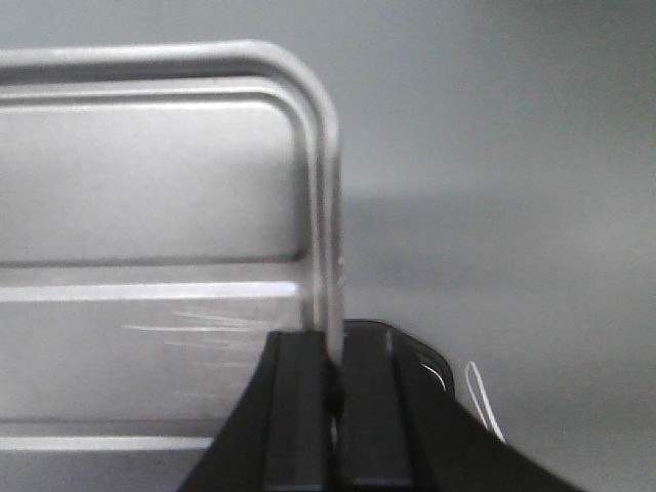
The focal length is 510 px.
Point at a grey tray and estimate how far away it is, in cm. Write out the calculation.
Pixel: (169, 173)
Endpoints: (170, 46), (170, 458)
Apparent size = 458 - 46 = 412 px
Actual size: about 10.1 cm
Depth = focal length * actual size / apparent size = 510 * 10.1 / 412 = 12.5 cm
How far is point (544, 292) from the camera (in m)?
1.00
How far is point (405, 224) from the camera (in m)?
1.01
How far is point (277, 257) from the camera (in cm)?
12.1
